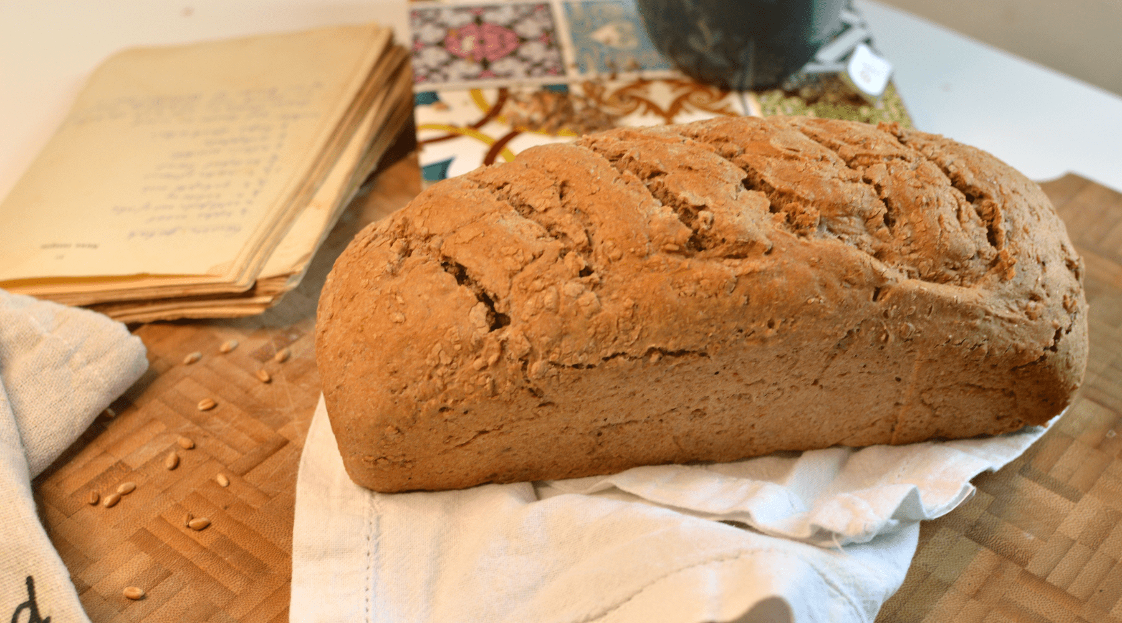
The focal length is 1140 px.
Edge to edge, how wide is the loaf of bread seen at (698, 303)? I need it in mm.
117 millimeters
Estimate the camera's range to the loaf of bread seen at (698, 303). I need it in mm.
382 millimeters
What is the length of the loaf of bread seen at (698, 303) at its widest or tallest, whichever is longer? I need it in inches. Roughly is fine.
11 inches
